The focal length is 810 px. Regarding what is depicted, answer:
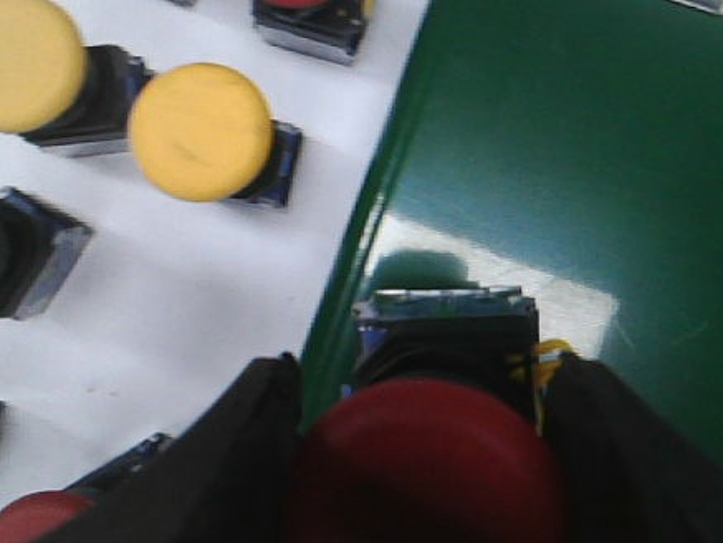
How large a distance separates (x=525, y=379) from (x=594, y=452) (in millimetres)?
33

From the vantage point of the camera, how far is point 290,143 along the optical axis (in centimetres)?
27.0

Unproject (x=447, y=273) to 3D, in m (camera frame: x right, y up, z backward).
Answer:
(0.024, -0.001, -0.221)

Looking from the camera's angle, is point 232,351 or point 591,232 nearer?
point 591,232

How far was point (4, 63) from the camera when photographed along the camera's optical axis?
8.82 inches

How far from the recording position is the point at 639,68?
8.61 inches

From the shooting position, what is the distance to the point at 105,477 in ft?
0.848

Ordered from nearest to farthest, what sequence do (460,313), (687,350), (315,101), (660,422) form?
(660,422) < (460,313) < (687,350) < (315,101)

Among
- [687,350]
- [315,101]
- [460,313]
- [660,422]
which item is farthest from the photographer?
[315,101]

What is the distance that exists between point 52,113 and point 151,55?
0.081 meters

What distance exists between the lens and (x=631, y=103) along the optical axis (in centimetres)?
21.9

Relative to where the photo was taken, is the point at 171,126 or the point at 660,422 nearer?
the point at 660,422

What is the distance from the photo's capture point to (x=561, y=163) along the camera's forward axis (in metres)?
0.220

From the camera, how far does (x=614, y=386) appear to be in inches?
4.36

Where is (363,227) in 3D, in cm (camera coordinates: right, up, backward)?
(0.0, 1.2, -22.5)

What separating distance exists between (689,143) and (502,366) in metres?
0.118

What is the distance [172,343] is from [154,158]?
94 mm

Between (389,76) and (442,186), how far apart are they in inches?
3.39

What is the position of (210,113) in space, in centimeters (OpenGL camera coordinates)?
(-4.0, 4.3, -22.0)

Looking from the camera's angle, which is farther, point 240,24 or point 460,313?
point 240,24

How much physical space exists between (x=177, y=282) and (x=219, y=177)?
0.281 feet

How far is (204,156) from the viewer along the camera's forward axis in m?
0.221

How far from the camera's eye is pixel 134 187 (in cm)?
29.8
